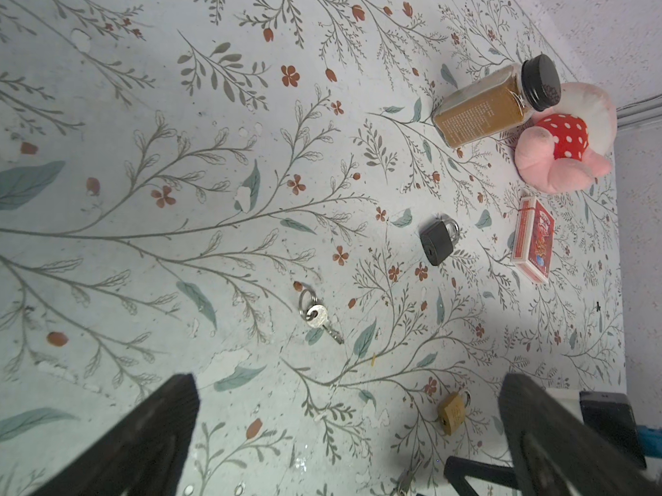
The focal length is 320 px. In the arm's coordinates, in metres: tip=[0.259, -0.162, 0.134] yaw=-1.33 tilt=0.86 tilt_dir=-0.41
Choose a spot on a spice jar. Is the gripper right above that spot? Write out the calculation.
Spice jar: at (494, 105)
Where the gripper would land: (222, 329)
Offset right in the image: about 0.207 m
Offset up in the image: about 0.169 m
Image right, in the arm's axes = (cos(yaw), sin(yaw)) = (cos(-1.33), sin(-1.33)) = (0.238, -0.971)
Image up, in the arm's axes = (-sin(yaw), cos(yaw)) = (0.971, 0.238)
Move = offset right * image right + offset up * image up = 0.207 * (0.238, -0.971) + 0.169 * (0.971, 0.238) = (0.213, -0.161) m
Target = tip + move = (0.259, -0.162) + (0.213, -0.161) = (0.472, -0.323) m
Length of the move = sqrt(0.213^2 + (-0.161)^2) = 0.267 m
Lined up (within 0.02 m)? 0.267 >= 0.02, so no
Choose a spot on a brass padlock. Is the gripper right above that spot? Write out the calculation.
Brass padlock: at (452, 409)
Where the gripper would land: (222, 329)
Offset right in the image: about 0.201 m
Offset up in the image: about -0.083 m
Image right, in the arm's axes = (cos(yaw), sin(yaw)) = (cos(-1.33), sin(-1.33)) = (0.238, -0.971)
Image up, in the arm's axes = (-sin(yaw), cos(yaw)) = (0.971, 0.238)
Move = offset right * image right + offset up * image up = 0.201 * (0.238, -0.971) + (-0.083) * (0.971, 0.238) = (-0.033, -0.215) m
Target = tip + move = (0.259, -0.162) + (-0.033, -0.215) = (0.226, -0.377) m
Length of the move = sqrt((-0.033)^2 + (-0.215)^2) = 0.218 m
Lined up (within 0.02 m)? 0.218 >= 0.02, so no
